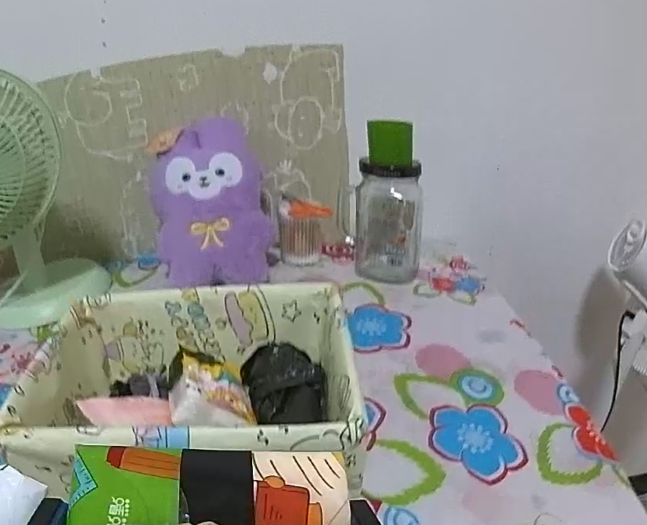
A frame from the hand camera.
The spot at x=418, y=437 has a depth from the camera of 34 cm.
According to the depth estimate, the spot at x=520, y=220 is 72 cm from the camera.
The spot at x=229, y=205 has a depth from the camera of 54 cm.
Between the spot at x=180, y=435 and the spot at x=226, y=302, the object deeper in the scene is the spot at x=226, y=302.
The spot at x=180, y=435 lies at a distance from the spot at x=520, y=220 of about 66 cm.
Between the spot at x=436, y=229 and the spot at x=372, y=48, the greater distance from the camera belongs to the spot at x=436, y=229.
